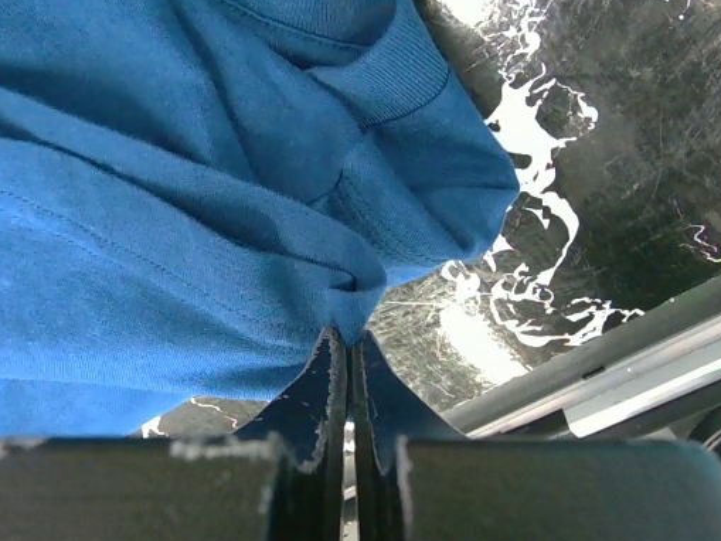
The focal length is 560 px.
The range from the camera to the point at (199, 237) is fourteen centimetres.
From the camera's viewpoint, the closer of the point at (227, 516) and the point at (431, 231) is the point at (227, 516).
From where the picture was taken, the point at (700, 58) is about fifteen centimetres away.
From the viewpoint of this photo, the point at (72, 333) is sixteen centimetres away.
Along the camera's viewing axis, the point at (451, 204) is sixteen centimetres out.
